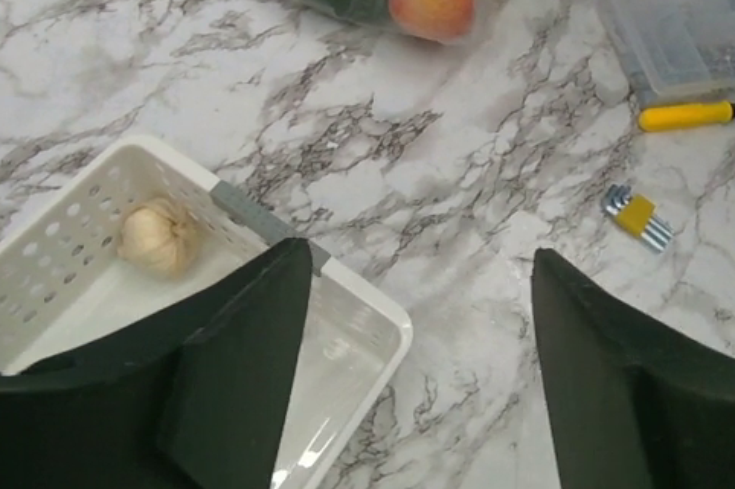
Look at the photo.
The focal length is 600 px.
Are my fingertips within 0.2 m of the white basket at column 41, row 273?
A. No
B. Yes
A.
